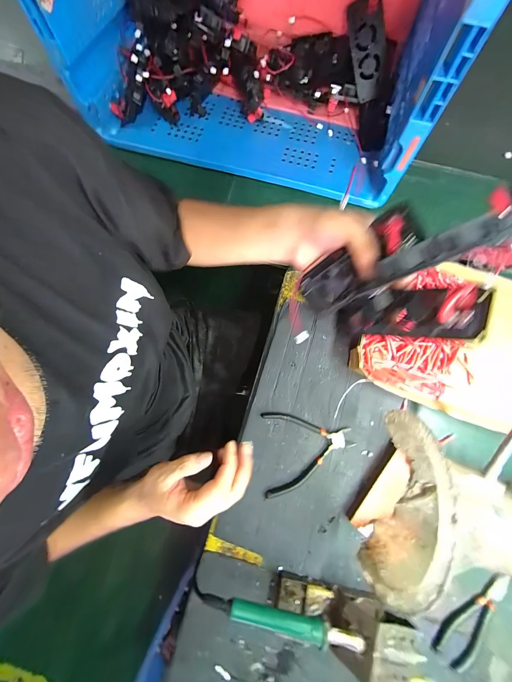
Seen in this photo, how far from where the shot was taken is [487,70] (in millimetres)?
808

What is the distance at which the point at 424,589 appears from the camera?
252mm

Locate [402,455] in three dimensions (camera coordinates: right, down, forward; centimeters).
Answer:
(23.2, 18.2, 41.8)

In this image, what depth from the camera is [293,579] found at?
1.292 ft

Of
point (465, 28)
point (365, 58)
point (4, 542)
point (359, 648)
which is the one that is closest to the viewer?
point (4, 542)

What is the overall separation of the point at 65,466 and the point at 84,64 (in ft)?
1.969

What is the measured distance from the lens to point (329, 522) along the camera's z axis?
16.16 inches

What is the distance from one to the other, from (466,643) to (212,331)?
634 mm

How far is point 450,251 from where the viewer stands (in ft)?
0.657

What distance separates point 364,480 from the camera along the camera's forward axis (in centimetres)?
42.5

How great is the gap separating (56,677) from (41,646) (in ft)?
0.515

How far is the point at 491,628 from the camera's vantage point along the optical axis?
394 millimetres

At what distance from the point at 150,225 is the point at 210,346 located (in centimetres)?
30.2

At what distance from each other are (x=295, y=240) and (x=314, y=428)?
29.6cm

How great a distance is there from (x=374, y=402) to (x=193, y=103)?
26.24 inches

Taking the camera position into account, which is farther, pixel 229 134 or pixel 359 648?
pixel 229 134

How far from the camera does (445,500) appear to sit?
0.251 m

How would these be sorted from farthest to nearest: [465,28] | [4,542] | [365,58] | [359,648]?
[365,58]
[359,648]
[465,28]
[4,542]

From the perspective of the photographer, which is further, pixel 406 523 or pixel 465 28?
pixel 406 523

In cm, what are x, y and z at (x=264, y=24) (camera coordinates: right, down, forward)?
(1.6, -61.6, 51.2)

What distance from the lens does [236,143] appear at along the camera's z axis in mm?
524

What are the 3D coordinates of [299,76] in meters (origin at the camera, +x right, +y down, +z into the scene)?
(0.081, -0.490, 0.488)

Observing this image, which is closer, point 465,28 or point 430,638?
point 465,28
